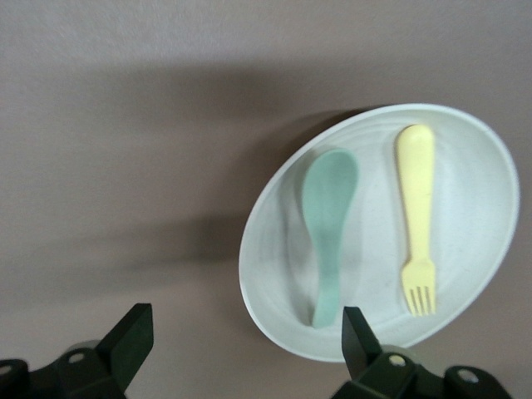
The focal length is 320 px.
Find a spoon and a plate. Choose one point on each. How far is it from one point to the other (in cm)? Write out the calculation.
Spoon: pixel (328, 225), depth ~ 21.9 cm
Plate: pixel (465, 208), depth ~ 24.6 cm
Difference in the image plane ~ 11.2 cm
Depth difference = 24.6 - 21.9 = 2.7 cm
Distance = sqrt(difference in the image plane**2 + depth difference**2) = sqrt(11.2**2 + 2.7**2) = 11.5 cm
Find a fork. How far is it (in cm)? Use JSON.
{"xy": [416, 213], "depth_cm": 23.2}
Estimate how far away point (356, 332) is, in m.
0.126
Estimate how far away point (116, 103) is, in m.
0.173
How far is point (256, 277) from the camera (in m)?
0.228
